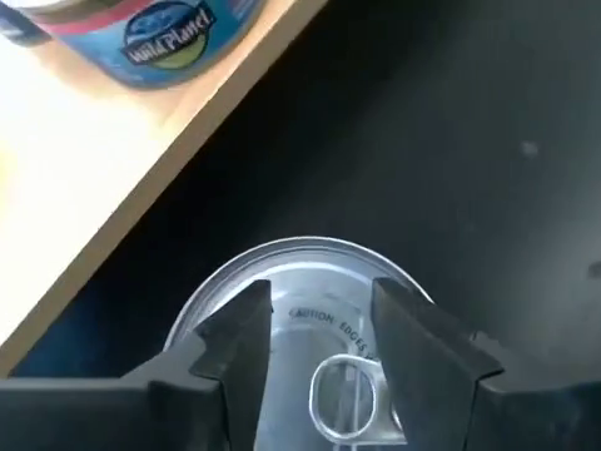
Input: Quick check: is the blue label @ x=158, y=31 more than 6 cm away from the fingertips on the gripper, as the crow flies?
Options: No | Yes
Output: Yes
Input: Toward the blue label @ x=158, y=31, how far does the silver-lidded tin @ x=313, y=266 need to go in each camera direction: left/right, up/down, forward/back?
Options: left by 5 cm, down by 7 cm, back by 1 cm | right by 5 cm, down by 7 cm, back by 1 cm | right by 5 cm, up by 7 cm, back by 1 cm | left by 5 cm, up by 7 cm, back by 1 cm
Output: left by 5 cm, up by 7 cm, back by 1 cm
